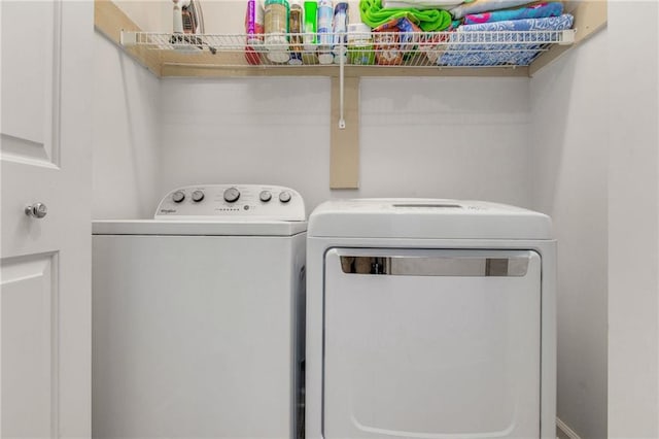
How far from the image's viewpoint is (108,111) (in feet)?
4.51

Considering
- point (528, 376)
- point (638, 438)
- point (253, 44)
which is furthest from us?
point (253, 44)

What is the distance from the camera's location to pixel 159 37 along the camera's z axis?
156cm

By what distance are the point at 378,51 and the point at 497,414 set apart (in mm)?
1377

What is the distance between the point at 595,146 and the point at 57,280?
1600 mm

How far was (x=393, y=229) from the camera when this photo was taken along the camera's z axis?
103cm

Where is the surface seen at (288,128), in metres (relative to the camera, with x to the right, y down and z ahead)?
(-0.19, -0.42, 1.80)

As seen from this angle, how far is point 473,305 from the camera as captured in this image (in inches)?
40.5

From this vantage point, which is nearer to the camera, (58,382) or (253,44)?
(58,382)

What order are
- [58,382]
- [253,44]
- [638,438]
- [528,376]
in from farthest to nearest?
[253,44] → [528,376] → [58,382] → [638,438]

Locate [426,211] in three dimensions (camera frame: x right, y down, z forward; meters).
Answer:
(0.26, -0.02, 1.05)

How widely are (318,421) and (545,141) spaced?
1408 mm

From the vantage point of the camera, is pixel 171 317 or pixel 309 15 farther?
pixel 309 15

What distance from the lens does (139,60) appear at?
157 cm

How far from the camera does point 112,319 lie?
3.52ft

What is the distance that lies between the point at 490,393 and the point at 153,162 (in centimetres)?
158

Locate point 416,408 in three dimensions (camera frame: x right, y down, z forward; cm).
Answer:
(23, 51, 104)

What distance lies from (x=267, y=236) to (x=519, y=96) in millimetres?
1396

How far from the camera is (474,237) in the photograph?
102 centimetres

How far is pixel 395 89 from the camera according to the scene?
70.3 inches

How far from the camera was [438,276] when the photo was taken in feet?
3.38

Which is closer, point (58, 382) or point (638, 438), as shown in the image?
point (638, 438)

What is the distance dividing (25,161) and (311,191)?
118cm
